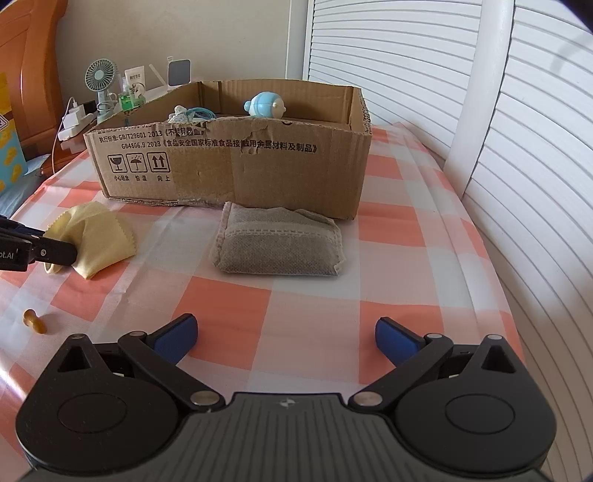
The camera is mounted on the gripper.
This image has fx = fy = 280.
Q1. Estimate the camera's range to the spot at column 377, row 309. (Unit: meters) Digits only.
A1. 0.16

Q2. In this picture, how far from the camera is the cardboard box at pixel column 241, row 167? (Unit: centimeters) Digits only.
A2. 19

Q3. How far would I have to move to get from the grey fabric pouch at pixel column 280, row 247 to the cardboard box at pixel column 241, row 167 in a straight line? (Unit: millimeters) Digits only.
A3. 67

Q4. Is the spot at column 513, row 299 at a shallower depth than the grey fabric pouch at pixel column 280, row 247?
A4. No

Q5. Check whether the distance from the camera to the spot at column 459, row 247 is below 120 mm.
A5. No

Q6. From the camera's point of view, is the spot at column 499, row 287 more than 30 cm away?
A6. No

